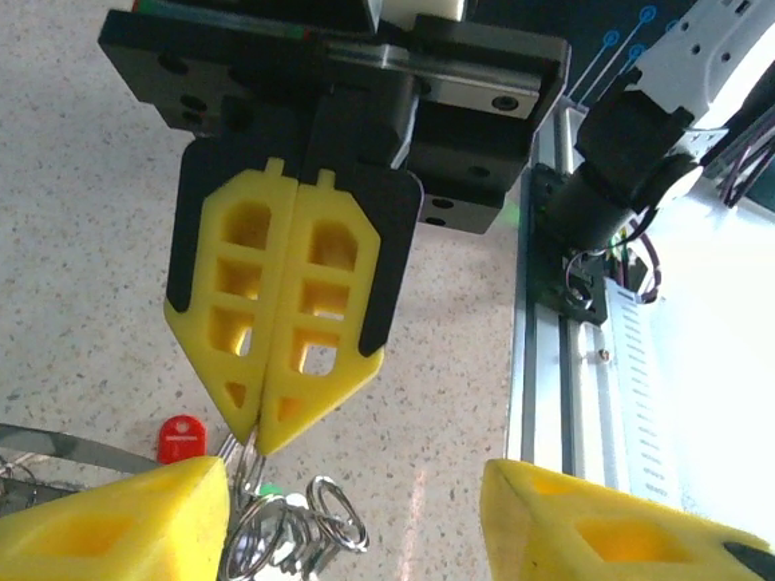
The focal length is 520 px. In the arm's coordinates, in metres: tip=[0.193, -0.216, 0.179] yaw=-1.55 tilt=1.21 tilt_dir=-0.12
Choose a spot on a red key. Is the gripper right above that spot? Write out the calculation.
Red key: at (181, 434)
Where the gripper would land: below the image
Offset right in the image: about -0.032 m
Offset up in the image: about 0.079 m
Image right, in the arm's axes = (cos(yaw), sin(yaw)) = (cos(-1.55), sin(-1.55)) = (0.021, -1.000)
Image up, in the arm's axes = (-sin(yaw), cos(yaw)) = (1.000, 0.021)
Move = offset right * image right + offset up * image up = -0.032 * (0.021, -1.000) + 0.079 * (1.000, 0.021) = (0.078, 0.034) m
Goal = tip + move = (0.193, -0.216) + (0.078, 0.034) = (0.271, -0.182) m
Distance to move = sqrt(0.078^2 + 0.034^2) = 0.085 m
Lined up (within 0.02 m)? 0.085 >= 0.02, so no
